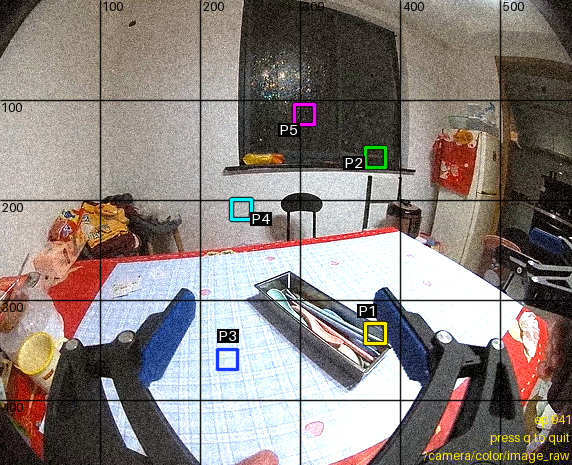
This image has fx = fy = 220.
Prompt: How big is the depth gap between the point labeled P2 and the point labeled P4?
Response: 0.32 m.

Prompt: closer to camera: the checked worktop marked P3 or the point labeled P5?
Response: The checked worktop marked P3.

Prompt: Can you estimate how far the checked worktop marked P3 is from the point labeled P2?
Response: 1.86 m.

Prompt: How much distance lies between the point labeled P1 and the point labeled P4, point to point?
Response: 1.21 m.

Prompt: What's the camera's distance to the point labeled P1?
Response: 0.33 m.

